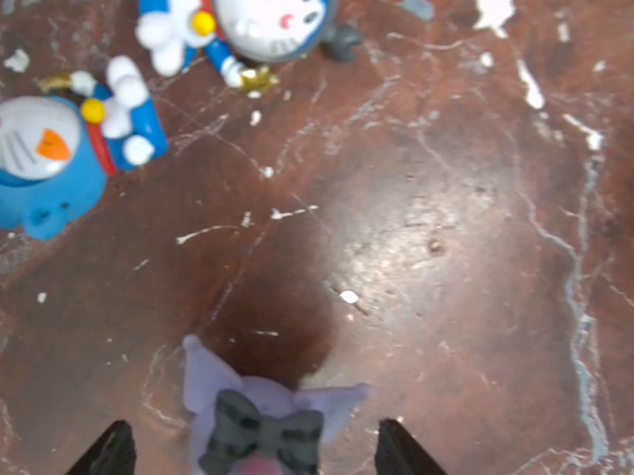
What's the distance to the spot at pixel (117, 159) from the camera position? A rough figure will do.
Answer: 8 cm
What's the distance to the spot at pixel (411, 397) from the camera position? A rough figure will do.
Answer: 13 cm
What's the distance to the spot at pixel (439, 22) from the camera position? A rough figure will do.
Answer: 10 cm
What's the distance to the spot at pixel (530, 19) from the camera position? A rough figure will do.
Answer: 11 cm
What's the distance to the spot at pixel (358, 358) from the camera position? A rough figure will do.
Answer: 13 cm
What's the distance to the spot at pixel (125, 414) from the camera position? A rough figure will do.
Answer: 12 cm
